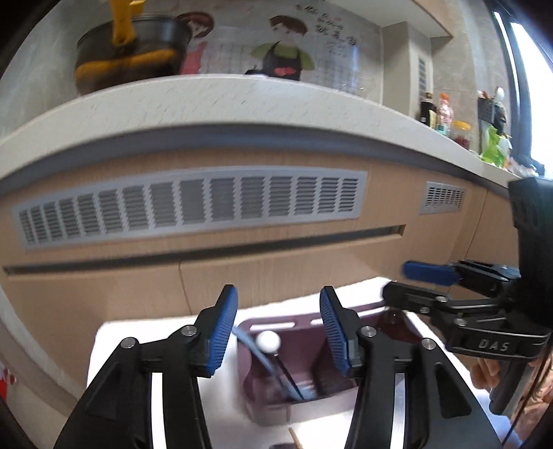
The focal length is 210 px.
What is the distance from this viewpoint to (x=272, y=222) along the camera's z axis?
0.286 metres

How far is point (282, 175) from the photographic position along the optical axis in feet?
0.855

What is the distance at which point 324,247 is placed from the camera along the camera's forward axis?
0.348 m

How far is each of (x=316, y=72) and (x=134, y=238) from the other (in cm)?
88.2

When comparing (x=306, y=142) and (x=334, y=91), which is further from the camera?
(x=306, y=142)

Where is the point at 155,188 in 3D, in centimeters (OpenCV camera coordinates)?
(-14.0, -5.2, 21.2)

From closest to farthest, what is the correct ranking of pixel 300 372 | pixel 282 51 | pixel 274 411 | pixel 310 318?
pixel 274 411, pixel 310 318, pixel 300 372, pixel 282 51

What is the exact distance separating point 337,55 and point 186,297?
1.040 m

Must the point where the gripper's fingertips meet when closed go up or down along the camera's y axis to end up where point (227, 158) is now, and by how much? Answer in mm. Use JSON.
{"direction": "up", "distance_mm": 121}

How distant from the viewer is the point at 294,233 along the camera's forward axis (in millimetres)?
306

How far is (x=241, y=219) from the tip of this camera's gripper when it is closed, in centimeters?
15.4

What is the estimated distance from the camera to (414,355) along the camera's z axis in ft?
0.212

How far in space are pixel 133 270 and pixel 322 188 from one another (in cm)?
29.4

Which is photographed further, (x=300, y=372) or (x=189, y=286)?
(x=189, y=286)

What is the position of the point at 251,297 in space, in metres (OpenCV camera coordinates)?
(-0.042, 0.103, 0.334)

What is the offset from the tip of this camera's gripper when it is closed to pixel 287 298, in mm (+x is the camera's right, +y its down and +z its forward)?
(18, 81, 234)

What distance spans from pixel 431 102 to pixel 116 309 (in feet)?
4.016

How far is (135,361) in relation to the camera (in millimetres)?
57

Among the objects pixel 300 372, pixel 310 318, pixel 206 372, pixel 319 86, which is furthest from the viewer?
pixel 319 86

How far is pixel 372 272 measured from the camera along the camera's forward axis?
0.422 m

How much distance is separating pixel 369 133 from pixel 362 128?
1.5 centimetres

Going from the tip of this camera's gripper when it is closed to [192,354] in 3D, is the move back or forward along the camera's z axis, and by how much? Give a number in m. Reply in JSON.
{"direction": "back", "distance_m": 0.062}

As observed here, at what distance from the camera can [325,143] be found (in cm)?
25.9

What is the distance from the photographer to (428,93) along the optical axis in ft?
1.967

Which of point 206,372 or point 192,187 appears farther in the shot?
point 192,187

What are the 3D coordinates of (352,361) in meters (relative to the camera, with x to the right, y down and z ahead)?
(0.029, 0.050, 0.069)

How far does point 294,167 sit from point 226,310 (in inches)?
8.29
